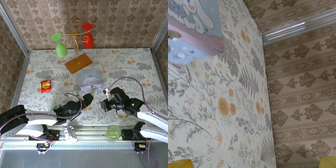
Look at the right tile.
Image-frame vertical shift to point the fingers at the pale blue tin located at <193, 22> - up
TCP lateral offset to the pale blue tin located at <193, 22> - 6.8 centimeters left
